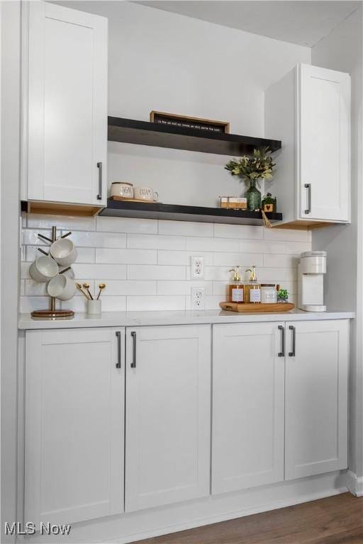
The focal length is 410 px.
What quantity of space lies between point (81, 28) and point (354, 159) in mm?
1666

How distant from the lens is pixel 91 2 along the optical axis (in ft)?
7.61

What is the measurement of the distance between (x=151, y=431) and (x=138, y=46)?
2.15 m

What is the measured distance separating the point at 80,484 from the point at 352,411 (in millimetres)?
1581

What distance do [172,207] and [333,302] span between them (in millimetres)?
1216

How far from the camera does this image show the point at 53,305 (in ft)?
6.67

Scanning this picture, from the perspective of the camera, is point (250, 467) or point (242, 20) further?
point (242, 20)

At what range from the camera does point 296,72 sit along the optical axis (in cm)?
237

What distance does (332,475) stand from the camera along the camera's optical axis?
7.83 ft

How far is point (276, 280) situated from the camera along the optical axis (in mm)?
2688

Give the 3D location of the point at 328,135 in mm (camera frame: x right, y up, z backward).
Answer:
(873, 810, -2412)

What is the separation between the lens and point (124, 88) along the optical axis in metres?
2.37

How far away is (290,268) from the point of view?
2738 millimetres

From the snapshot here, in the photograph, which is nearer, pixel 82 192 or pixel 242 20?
pixel 82 192

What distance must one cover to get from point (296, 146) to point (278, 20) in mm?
858

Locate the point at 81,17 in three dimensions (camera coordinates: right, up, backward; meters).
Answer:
(-0.47, 1.21, -1.93)

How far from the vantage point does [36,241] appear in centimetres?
216

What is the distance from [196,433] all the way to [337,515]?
906 millimetres

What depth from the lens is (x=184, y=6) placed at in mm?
2418

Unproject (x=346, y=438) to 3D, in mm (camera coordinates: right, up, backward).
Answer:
(961, -970, -2369)

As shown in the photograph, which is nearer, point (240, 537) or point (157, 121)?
point (240, 537)
